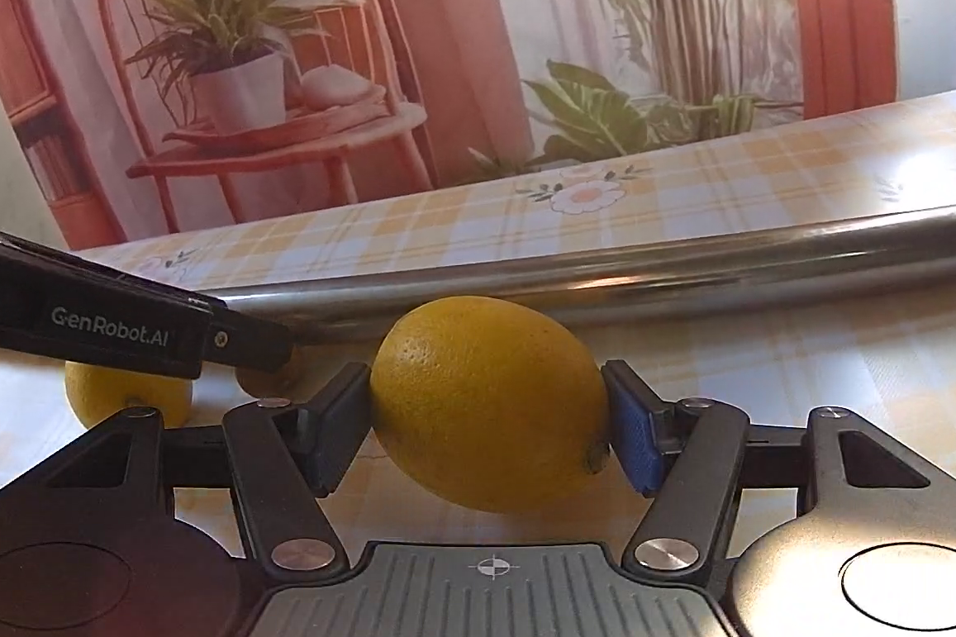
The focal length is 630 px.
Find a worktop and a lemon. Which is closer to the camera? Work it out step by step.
Worktop: at (928, 395), depth ≈ 15.0 cm
Lemon: at (490, 404), depth ≈ 12.0 cm
Compare the depths: 12.0 < 15.0
Closer: lemon
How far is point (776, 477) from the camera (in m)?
0.087
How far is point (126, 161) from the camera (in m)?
0.794
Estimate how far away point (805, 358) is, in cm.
18.1
